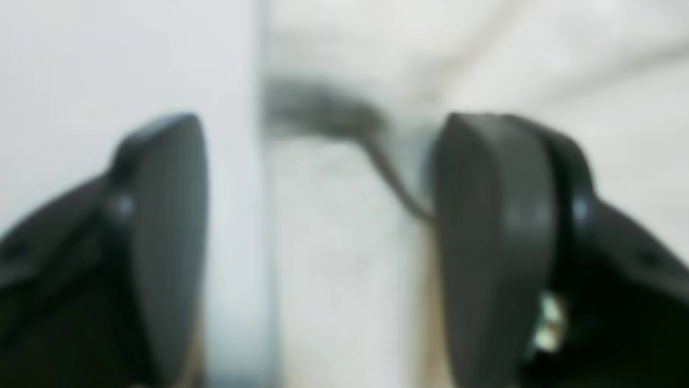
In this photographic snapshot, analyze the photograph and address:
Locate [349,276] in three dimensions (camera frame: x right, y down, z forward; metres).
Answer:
(0.001, 0.016, 0.128)

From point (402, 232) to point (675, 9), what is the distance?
0.219ft

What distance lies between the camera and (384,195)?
0.422 feet

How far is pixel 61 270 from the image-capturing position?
0.268 ft

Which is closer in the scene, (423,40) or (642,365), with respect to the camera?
(642,365)

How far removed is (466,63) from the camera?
127mm

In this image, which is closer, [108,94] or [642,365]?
[642,365]

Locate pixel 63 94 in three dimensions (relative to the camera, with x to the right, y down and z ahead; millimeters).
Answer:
(-51, -18, 119)

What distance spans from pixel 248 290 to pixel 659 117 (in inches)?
3.46

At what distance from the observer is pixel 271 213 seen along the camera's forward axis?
0.126m

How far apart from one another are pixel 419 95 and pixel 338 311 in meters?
0.044

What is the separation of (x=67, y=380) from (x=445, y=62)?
84mm

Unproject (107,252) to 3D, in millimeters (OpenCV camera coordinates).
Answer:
(-31, 8, 87)

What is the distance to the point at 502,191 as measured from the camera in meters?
0.085

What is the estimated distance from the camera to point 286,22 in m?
0.120

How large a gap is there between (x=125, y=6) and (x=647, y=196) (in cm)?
10.6

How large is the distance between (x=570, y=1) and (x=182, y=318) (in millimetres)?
92

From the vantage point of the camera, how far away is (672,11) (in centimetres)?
12.7

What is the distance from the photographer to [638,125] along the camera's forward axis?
13.2 centimetres

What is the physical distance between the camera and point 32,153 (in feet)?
0.392
